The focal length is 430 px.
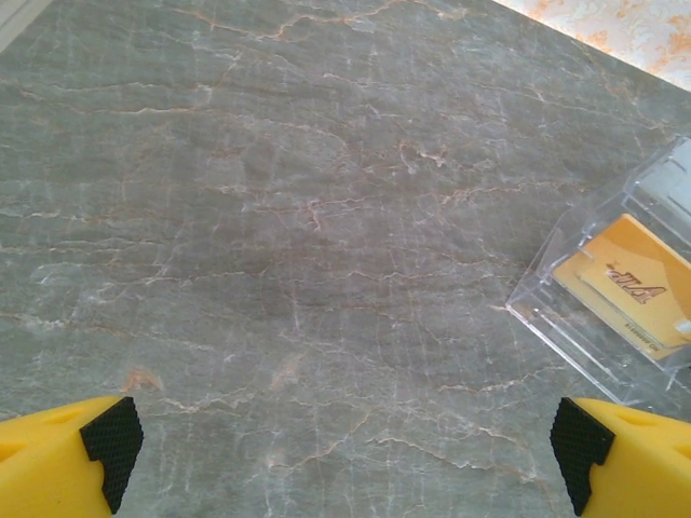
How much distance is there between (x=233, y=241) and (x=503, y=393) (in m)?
0.192

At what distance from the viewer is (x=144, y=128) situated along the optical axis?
27.4cm

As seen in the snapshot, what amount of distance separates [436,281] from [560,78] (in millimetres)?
258

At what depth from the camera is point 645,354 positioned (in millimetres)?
271

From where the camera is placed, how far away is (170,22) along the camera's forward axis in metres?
0.312

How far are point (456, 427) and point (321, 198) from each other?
166 millimetres

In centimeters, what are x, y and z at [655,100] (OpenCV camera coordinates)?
(31.1, -15.7, 41.5)

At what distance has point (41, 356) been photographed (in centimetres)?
21.3

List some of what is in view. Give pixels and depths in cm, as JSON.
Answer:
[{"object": "orange credit card", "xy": [632, 275], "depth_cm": 25.3}]

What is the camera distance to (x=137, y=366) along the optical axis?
0.222m

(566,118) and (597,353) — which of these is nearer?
(597,353)

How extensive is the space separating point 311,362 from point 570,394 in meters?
0.171

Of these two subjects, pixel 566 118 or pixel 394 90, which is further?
pixel 566 118

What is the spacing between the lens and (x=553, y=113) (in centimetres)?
37.1

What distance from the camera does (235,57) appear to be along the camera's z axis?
12.33 inches

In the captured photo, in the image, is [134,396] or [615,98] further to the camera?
[615,98]

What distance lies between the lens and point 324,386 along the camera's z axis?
24.0 cm

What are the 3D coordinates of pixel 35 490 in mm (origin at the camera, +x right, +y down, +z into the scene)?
(-46, 35, 64)
